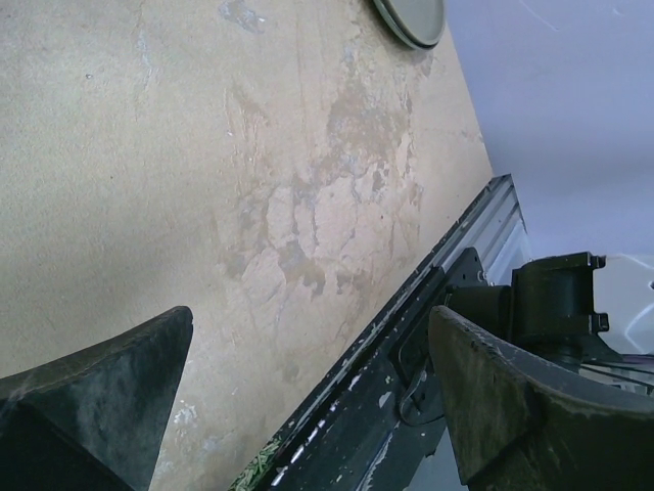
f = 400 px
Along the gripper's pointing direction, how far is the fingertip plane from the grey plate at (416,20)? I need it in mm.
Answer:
370 millimeters
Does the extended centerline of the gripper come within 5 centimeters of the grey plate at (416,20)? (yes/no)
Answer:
no
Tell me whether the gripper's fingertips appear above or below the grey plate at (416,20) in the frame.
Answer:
below
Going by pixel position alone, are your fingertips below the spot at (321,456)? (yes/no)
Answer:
no
